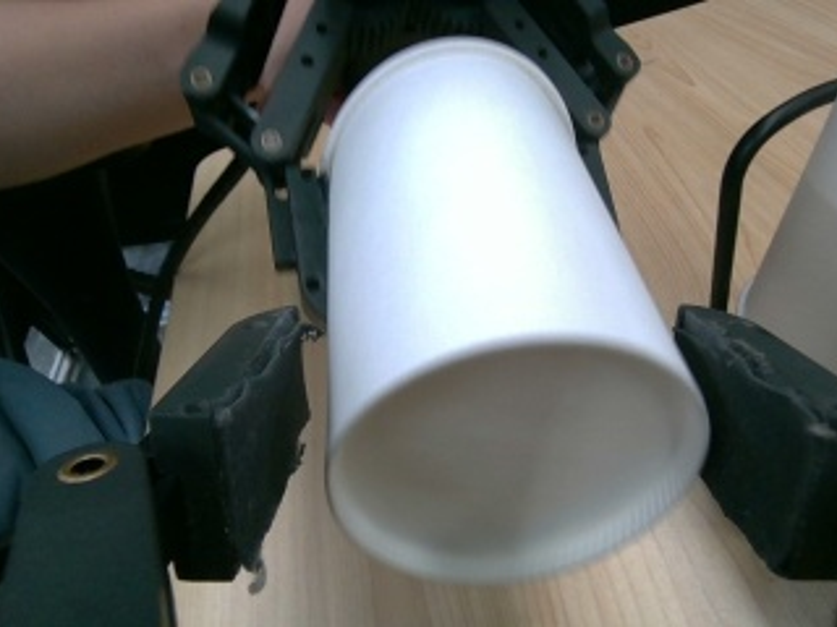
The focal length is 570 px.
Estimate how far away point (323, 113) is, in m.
0.14
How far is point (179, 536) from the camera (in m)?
0.08
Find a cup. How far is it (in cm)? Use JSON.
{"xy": [516, 448], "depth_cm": 6.7}
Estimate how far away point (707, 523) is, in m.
0.22
